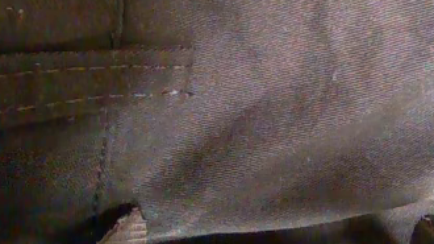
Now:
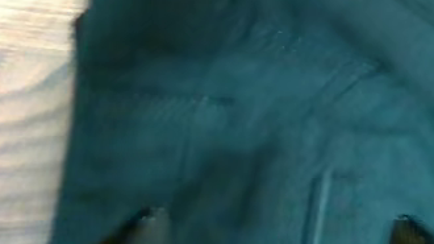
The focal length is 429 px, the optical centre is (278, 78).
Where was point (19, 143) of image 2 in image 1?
out of view
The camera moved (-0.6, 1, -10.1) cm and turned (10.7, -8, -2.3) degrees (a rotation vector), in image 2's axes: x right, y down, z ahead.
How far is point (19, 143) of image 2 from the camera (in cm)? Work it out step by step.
In image 1: out of view, so can't triangulate
Depth by eye ≈ 17.8 cm
